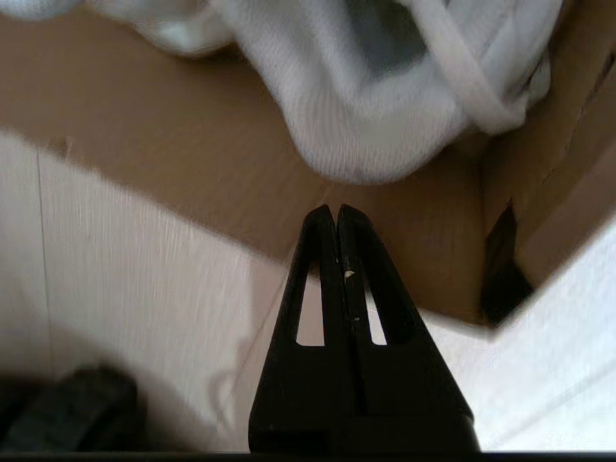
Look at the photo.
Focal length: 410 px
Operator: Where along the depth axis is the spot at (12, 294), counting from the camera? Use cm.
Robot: Measured from the camera, the spot at (12, 294) is 39.6 centimeters away.
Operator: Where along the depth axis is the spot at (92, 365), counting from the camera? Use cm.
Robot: The z-distance from the camera to the spot at (92, 365) is 42.3 centimeters.
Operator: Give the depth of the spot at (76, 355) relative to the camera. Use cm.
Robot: The estimated depth of the spot at (76, 355) from the camera is 42.3 centimeters.
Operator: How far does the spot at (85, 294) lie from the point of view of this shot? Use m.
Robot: The estimated depth of the spot at (85, 294) from the camera is 0.352 meters.
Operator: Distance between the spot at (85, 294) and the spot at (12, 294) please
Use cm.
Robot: In the real scene, the spot at (85, 294) and the spot at (12, 294) are separated by 10.8 centimeters, point to point.
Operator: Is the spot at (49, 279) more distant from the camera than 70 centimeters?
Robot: nope
